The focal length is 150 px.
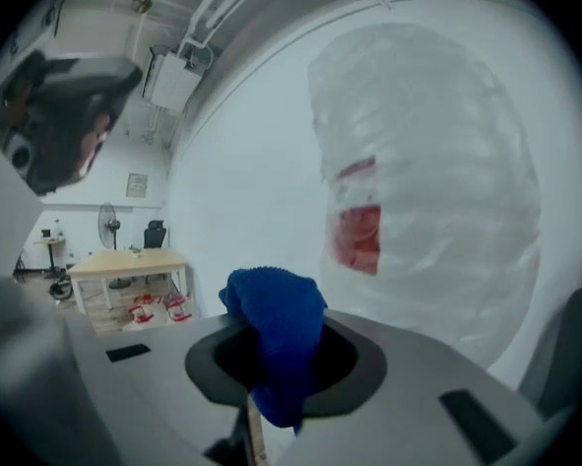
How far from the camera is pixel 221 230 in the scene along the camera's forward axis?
0.755 metres

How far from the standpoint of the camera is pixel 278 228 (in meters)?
0.475

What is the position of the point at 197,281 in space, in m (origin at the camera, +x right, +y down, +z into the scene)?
(-0.745, 0.386, 1.040)

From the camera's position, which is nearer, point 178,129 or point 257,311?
point 257,311

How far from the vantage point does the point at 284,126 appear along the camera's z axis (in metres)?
0.475

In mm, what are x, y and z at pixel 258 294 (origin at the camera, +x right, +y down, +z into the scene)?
(-17, 31, 72)

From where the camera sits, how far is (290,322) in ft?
0.217

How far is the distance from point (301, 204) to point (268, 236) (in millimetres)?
168

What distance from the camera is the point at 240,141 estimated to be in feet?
2.169

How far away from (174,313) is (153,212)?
3069 millimetres

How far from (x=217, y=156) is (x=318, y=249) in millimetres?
898

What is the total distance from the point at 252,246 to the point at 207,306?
766 millimetres

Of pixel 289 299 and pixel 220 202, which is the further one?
pixel 220 202

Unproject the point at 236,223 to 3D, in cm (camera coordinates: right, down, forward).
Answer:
(-24.4, -4.5, 64.7)

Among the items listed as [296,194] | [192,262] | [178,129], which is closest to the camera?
[296,194]

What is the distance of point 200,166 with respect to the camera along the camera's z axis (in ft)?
3.472

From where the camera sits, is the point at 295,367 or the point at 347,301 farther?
the point at 347,301

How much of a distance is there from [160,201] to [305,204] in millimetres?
3727

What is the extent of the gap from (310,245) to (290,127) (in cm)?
40.9

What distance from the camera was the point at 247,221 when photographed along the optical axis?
1.938ft

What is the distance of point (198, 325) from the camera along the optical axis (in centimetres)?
6.7

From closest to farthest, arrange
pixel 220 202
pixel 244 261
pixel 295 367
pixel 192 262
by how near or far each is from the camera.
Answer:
1. pixel 295 367
2. pixel 244 261
3. pixel 220 202
4. pixel 192 262

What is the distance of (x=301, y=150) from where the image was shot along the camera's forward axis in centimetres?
42.3
